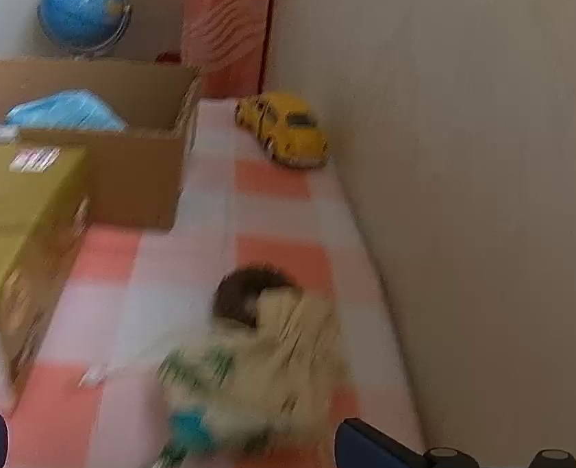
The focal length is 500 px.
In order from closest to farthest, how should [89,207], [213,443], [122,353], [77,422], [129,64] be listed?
[213,443], [77,422], [122,353], [89,207], [129,64]

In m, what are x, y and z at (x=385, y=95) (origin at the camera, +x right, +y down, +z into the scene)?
(0.067, -0.091, 0.328)

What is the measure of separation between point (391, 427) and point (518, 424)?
0.214 feet

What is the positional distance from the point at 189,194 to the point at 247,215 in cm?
4.5

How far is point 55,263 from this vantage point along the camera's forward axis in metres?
0.22

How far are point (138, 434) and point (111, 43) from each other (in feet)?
3.62

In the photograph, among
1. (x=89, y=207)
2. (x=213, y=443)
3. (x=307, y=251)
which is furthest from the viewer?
(x=307, y=251)

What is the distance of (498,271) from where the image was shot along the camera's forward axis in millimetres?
190

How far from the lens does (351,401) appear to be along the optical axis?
8.55 inches

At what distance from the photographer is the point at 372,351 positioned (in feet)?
0.81

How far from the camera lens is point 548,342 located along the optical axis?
153 millimetres

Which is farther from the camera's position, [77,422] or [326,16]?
[326,16]

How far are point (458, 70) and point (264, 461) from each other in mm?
197

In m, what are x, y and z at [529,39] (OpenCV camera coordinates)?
(0.098, -0.077, 0.175)

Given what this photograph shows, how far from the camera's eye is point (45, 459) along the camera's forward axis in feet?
0.53

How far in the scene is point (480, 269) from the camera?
20.3cm

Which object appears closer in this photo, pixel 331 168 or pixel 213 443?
pixel 213 443

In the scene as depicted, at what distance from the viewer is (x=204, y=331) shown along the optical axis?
0.24 meters

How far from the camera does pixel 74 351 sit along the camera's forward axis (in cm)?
20.9

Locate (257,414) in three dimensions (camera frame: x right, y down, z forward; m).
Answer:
(-0.009, 0.062, 0.170)

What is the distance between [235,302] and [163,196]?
8.5 centimetres

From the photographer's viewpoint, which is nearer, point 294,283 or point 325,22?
point 294,283

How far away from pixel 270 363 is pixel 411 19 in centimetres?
22.0
